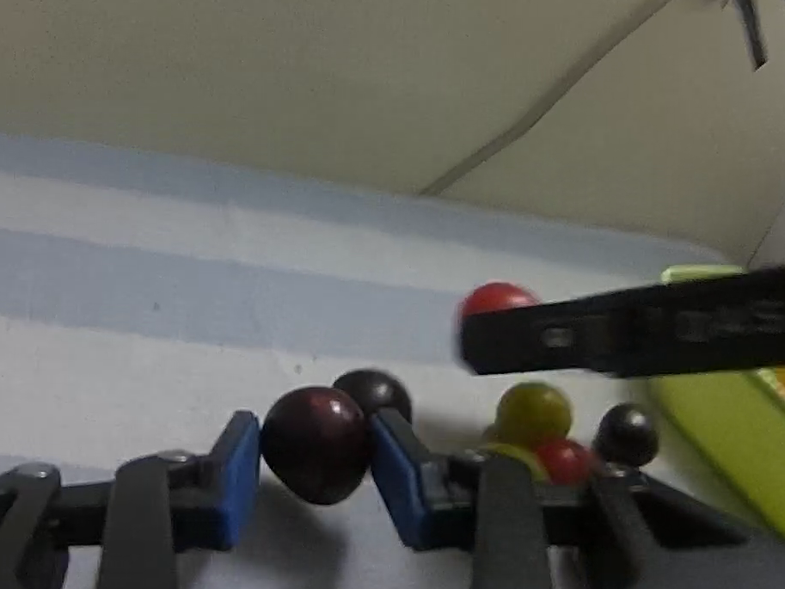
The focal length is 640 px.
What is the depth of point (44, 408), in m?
0.17
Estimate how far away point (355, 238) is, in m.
0.34
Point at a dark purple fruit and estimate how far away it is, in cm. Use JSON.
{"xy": [315, 433], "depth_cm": 13.8}
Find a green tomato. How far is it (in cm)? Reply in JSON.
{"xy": [535, 410], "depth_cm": 21.1}
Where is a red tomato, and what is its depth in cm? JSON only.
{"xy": [564, 461], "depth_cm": 18.8}
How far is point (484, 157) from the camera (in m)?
0.44
